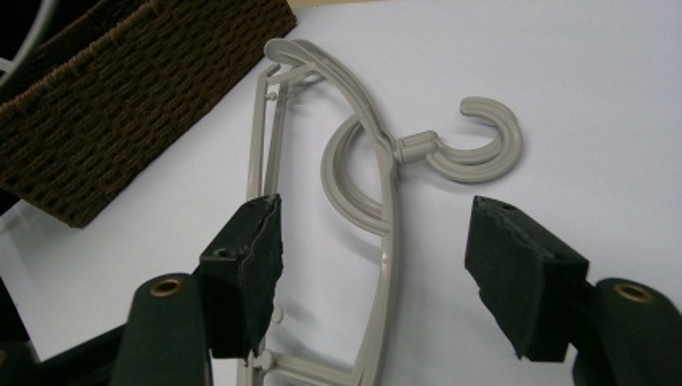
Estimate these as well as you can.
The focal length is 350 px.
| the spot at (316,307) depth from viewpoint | 21.6 cm |
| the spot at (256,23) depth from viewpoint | 43.6 cm |
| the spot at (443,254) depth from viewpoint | 20.5 cm |
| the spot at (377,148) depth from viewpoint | 26.6 cm |
